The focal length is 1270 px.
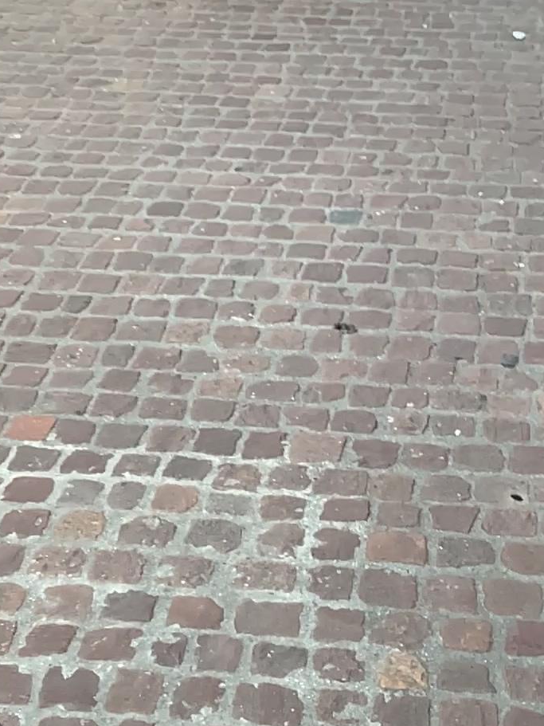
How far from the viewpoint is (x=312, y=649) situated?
2.06 m

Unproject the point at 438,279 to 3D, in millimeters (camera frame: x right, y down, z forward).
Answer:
(418, -210, 3210)

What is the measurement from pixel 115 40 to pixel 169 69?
438 mm

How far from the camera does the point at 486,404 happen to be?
2.69 m

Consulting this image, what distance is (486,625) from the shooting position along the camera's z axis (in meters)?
2.10

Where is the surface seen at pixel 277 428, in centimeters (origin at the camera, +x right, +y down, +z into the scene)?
(1, 14, 264)

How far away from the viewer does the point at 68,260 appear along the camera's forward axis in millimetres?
3345

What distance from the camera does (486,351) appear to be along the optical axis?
2895 millimetres

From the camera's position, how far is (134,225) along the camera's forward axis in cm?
353

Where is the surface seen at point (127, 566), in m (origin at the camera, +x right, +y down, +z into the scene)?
(-0.26, 0.36, 2.27)

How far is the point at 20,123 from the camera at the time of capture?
4.22 meters

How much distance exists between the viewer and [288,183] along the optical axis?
3.75 metres

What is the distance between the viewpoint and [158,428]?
105 inches
